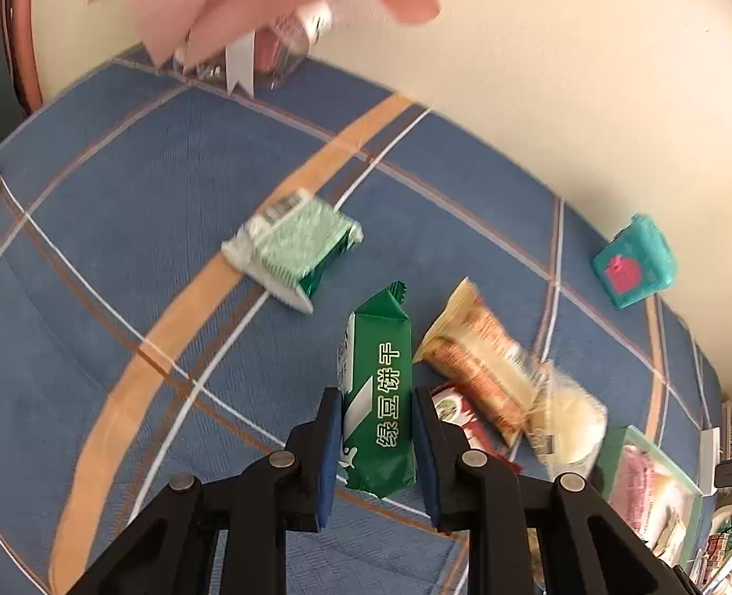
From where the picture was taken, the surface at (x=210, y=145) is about 23.3 cm away.
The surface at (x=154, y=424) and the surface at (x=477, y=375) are 18.4 cm apart.
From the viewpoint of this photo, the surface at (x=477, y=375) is 17.6 cm away.
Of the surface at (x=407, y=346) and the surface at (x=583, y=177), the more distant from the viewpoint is the surface at (x=583, y=177).
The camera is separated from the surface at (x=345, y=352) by 12.5 cm.
